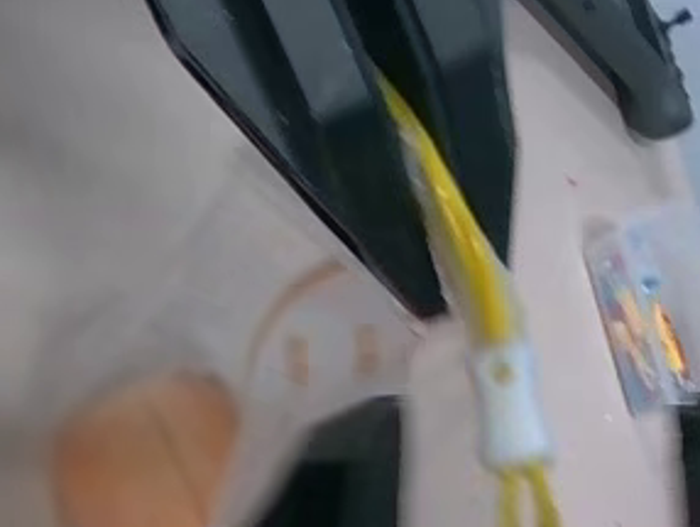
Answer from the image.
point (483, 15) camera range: 10.6 cm.
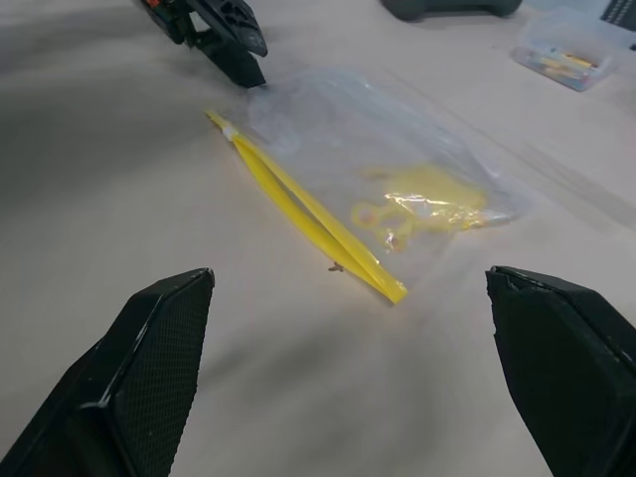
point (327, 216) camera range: 24.6 cm.
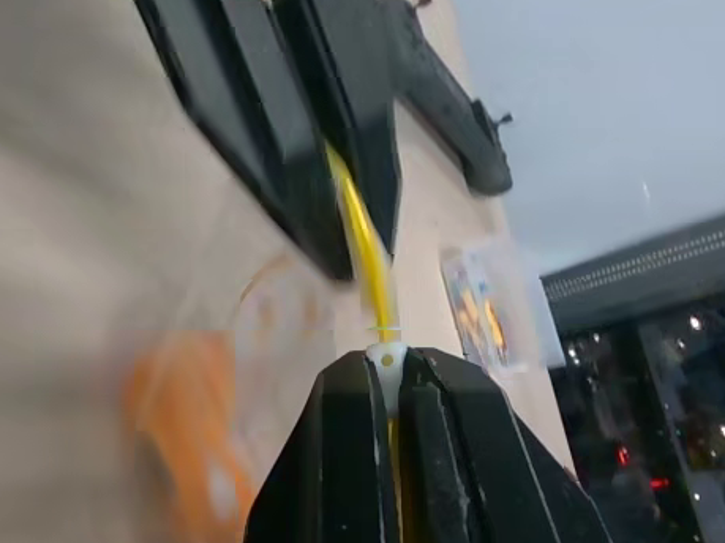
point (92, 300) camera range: 19.2 cm.
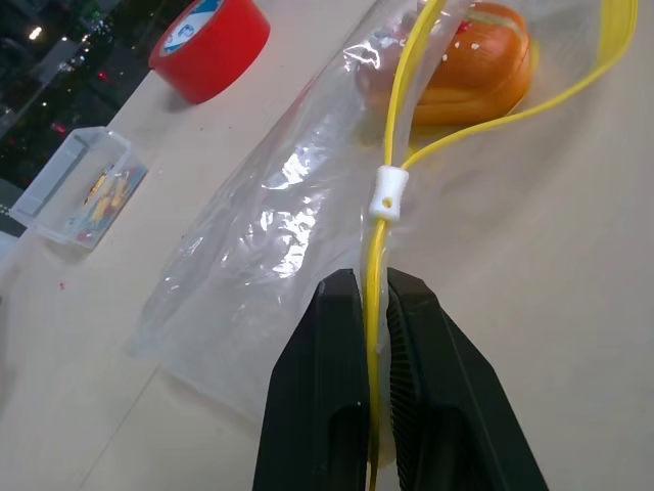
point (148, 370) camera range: 21.2 cm.
